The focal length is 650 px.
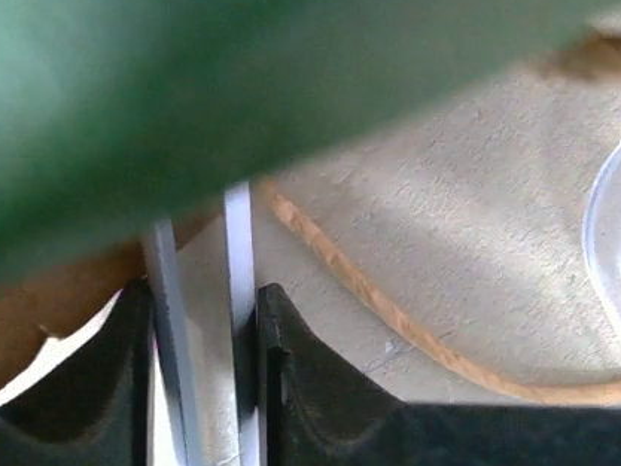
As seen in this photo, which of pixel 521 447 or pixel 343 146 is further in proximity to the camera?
pixel 343 146

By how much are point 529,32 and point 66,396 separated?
111 mm

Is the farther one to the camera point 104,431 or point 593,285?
point 593,285

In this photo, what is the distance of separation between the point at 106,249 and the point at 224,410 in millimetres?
52

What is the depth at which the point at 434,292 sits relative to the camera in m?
0.151

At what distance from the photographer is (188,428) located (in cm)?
15.9

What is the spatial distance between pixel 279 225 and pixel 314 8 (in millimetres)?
49

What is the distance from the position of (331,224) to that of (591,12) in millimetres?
67

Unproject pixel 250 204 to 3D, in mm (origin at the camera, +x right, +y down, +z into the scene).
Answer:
(-14, -6, 146)

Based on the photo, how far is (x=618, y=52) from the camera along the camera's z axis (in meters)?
0.137

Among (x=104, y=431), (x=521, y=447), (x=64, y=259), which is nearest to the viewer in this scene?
(x=521, y=447)

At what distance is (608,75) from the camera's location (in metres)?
0.138

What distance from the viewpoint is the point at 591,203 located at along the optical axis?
5.70 inches

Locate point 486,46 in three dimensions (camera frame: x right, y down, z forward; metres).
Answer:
(0.035, -0.038, 0.135)

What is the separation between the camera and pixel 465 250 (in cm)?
14.9

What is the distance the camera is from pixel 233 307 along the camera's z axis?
14.6 centimetres

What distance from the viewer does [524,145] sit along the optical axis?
142mm

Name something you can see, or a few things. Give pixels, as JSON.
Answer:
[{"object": "clear plastic tray", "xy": [603, 203]}]
